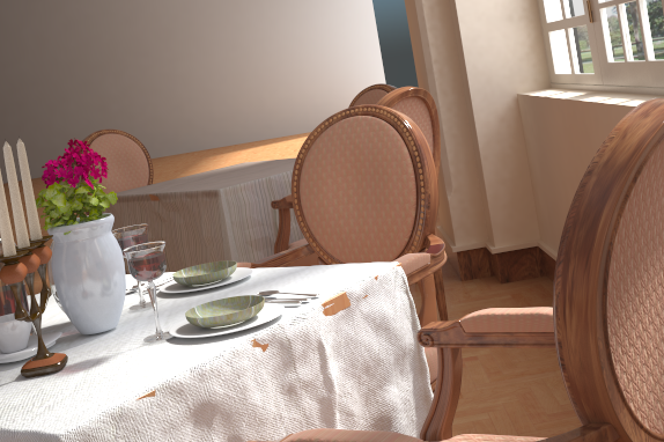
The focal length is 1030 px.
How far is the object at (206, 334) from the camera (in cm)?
150.9
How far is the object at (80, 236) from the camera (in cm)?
160.0
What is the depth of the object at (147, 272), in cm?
148.7
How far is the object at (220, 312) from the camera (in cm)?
150.9
